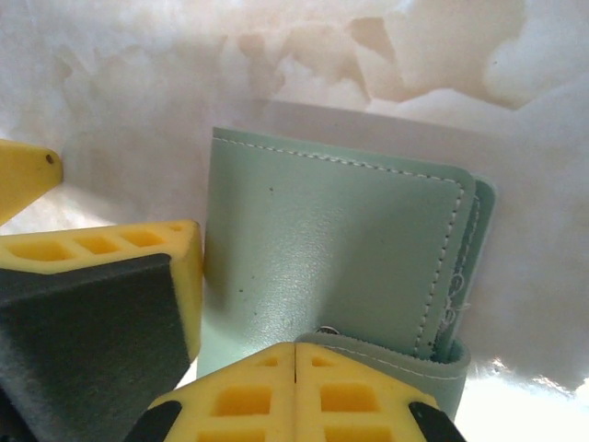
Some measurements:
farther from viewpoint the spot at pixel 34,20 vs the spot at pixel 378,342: The spot at pixel 34,20
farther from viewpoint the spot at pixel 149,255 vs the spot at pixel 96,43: The spot at pixel 96,43
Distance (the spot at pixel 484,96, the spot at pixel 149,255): 9 centimetres
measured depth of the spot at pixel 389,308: 8 centimetres
